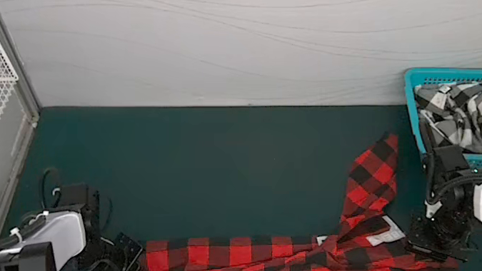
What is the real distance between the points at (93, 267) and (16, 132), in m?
0.606
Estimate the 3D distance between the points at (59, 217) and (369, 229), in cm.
58.0
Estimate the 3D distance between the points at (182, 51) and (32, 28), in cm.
31.7
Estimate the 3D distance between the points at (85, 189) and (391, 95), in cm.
77.4
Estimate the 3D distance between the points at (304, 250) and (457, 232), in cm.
27.3
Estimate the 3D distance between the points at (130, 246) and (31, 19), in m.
0.552
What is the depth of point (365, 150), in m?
1.118
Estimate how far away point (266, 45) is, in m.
1.151
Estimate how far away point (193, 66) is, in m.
1.186
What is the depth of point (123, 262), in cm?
84.1
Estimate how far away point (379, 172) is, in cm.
109.4
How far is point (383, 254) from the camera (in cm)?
93.7
